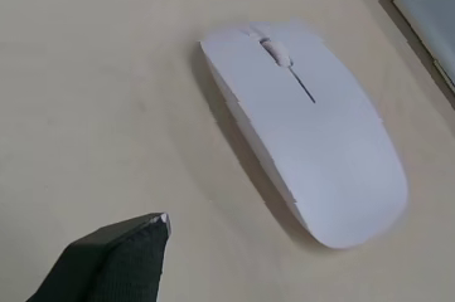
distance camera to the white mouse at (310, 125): 20 cm
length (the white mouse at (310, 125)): 11 cm
